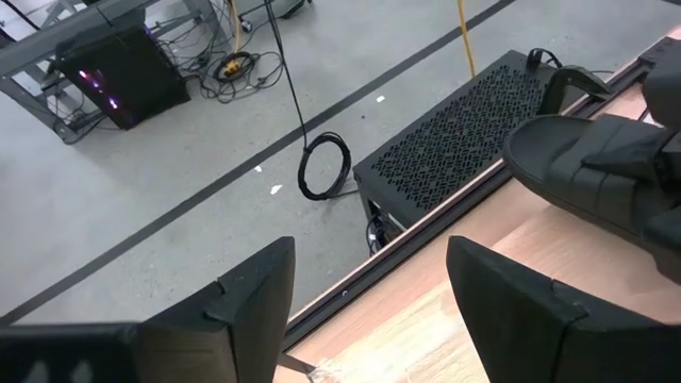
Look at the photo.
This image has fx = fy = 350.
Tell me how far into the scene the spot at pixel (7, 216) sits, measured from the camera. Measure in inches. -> 74.6
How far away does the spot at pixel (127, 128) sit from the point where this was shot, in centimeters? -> 210.1
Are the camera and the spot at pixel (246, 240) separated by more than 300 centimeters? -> No
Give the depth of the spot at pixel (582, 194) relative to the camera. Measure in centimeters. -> 29.6
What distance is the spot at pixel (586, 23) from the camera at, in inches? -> 68.0
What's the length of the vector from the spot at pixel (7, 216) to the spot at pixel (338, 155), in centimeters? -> 189.5
